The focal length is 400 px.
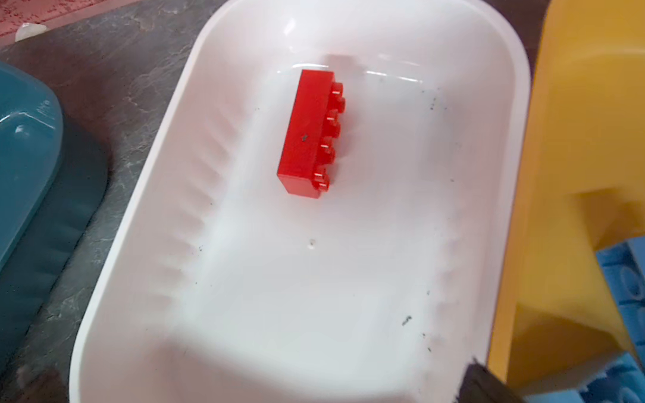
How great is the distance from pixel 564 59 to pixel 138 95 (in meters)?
0.275

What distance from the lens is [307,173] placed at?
21.6 cm

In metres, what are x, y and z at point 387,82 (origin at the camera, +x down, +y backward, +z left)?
(-0.070, -0.256, -0.038)

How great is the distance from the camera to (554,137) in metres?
0.233

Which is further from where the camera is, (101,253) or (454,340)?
(101,253)

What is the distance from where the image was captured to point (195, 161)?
0.227 m

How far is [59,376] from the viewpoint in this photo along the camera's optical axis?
24.0 cm

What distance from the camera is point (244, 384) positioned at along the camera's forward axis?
0.223m

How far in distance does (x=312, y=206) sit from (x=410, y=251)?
0.193ft

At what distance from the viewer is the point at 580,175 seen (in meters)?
0.227

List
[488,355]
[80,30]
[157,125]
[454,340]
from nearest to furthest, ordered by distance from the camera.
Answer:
[488,355] → [454,340] → [157,125] → [80,30]

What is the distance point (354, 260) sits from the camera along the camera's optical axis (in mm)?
232

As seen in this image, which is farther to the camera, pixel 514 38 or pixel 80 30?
pixel 80 30

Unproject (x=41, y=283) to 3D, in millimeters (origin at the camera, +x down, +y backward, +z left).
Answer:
(50, -235, 179)

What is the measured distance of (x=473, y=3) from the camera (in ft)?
0.629

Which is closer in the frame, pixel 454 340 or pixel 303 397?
pixel 454 340

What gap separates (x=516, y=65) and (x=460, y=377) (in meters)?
0.119

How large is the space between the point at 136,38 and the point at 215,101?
13.4cm

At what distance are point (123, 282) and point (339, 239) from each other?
0.388ft

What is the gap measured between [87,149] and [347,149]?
0.552 ft

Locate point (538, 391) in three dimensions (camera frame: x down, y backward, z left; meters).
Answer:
(0.071, -0.187, -0.085)

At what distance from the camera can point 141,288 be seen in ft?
0.675

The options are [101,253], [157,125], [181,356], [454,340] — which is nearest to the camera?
[454,340]
